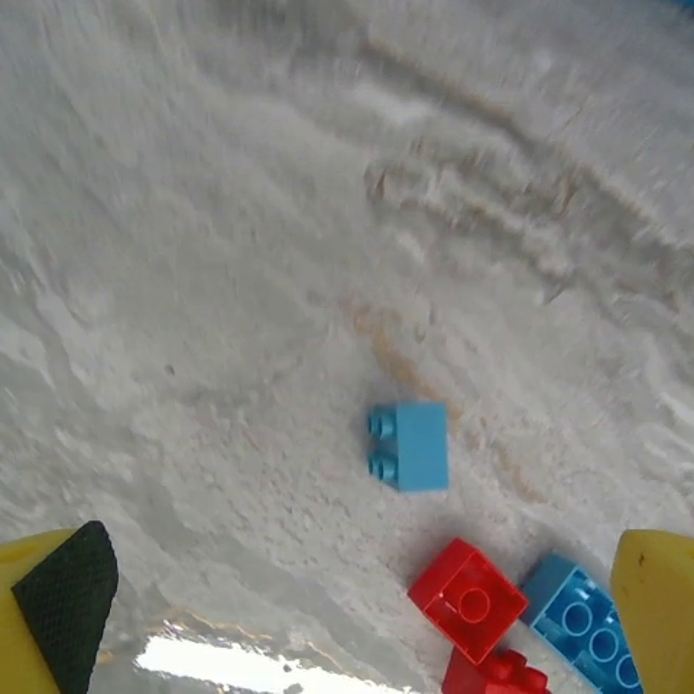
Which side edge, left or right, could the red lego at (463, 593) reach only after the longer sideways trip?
Left
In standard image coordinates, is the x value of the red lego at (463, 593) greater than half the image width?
Yes
